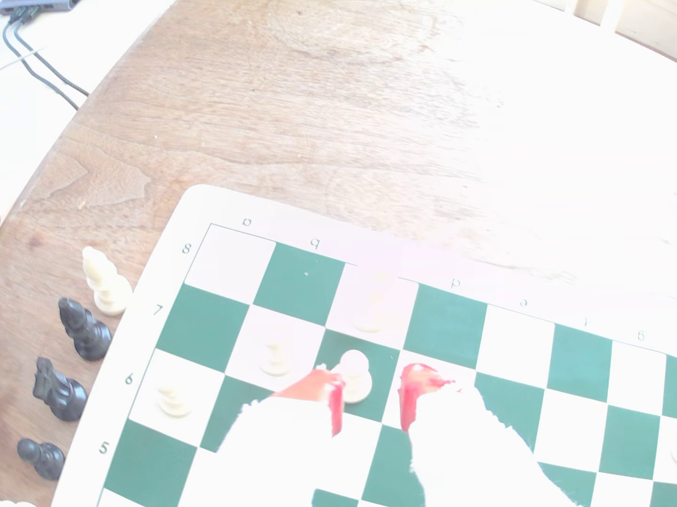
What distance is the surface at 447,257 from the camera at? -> 11.8in
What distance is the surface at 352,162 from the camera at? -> 12.9in
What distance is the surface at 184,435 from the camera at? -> 9.6in
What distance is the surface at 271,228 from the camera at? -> 11.8in
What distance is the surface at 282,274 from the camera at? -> 11.3in
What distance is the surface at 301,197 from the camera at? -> 12.3in
